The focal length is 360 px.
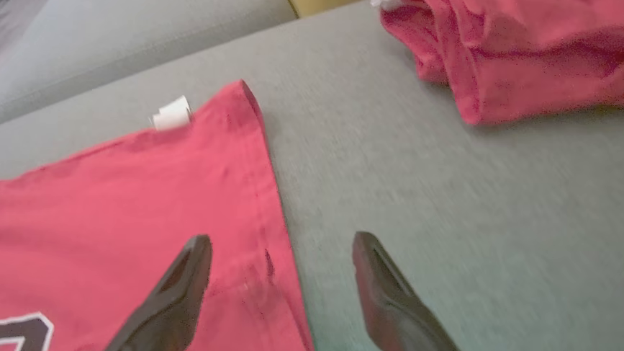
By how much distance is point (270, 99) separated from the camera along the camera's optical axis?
0.281 metres

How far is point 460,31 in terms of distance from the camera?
0.209 m

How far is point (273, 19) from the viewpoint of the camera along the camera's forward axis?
23.17 inches

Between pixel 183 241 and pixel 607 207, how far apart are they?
217mm

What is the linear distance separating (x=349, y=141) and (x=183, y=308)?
0.173 m

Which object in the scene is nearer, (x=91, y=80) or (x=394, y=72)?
(x=394, y=72)

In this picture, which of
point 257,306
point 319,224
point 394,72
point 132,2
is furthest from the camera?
point 132,2

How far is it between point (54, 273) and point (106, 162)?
3.54 inches

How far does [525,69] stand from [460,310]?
136mm

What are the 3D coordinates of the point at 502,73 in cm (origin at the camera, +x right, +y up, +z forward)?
(10.2, 5.4, 20.7)

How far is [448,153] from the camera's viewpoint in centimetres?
21.5

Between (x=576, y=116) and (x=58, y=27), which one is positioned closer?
(x=576, y=116)

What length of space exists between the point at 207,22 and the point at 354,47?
1.111 ft

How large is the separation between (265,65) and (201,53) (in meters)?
0.101

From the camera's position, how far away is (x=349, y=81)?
0.922 ft

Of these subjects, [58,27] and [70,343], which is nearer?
[70,343]

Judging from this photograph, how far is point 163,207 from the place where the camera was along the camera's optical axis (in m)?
0.214

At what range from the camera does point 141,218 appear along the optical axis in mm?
211

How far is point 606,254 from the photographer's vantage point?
0.165 metres

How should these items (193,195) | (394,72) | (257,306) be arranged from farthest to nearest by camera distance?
(394,72)
(193,195)
(257,306)

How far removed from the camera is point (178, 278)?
0.084 metres

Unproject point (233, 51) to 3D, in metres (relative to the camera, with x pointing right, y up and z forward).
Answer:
(-0.080, 0.125, 0.370)

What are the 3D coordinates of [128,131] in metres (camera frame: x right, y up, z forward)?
(-0.153, 0.037, 0.287)
